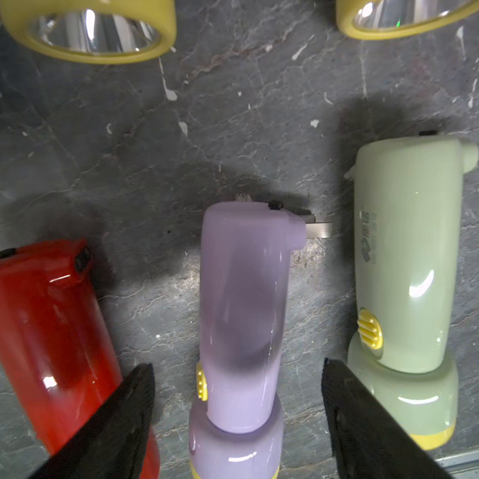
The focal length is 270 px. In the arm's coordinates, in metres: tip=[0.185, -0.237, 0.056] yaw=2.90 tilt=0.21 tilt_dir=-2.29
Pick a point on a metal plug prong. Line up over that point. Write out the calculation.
Metal plug prong: at (315, 227)
Going straight down, the gripper lands at: (237, 362)
Error right in the picture ~ 0.041 m
Error up in the picture ~ 0.040 m
Picture right, in the arm's axes = (cos(yaw), sin(yaw)) = (cos(2.90), sin(2.90)) = (-0.971, 0.239)
Picture up, in the arm's axes = (-sin(yaw), cos(yaw)) = (-0.239, -0.971)
Move = error right * picture right + error up * picture up = 0.041 * (-0.971, 0.239) + 0.040 * (-0.239, -0.971) = (-0.049, -0.029) m
Target = tip + move = (0.185, -0.237) + (-0.049, -0.029) = (0.136, -0.266) m
Distance to move = sqrt((-0.049)**2 + (-0.029)**2) = 0.057 m
Lined up before moving (within 0.02 m)? 0.057 >= 0.02, so no
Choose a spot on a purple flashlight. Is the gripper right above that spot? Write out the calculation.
Purple flashlight: at (242, 310)
Going straight down, the gripper lands at: (237, 362)
Error right in the picture ~ 0.002 m
Error up in the picture ~ 0.020 m
Picture right, in the arm's axes = (cos(yaw), sin(yaw)) = (cos(2.90), sin(2.90)) = (-0.971, 0.239)
Picture up, in the arm's axes = (-sin(yaw), cos(yaw)) = (-0.239, -0.971)
Move = error right * picture right + error up * picture up = 0.002 * (-0.971, 0.239) + 0.020 * (-0.239, -0.971) = (-0.007, -0.019) m
Target = tip + move = (0.185, -0.237) + (-0.007, -0.019) = (0.178, -0.256) m
Distance to move = sqrt((-0.007)**2 + (-0.019)**2) = 0.02025 m
Lined up (within 0.02 m)? 0.02025 >= 0.02, so no
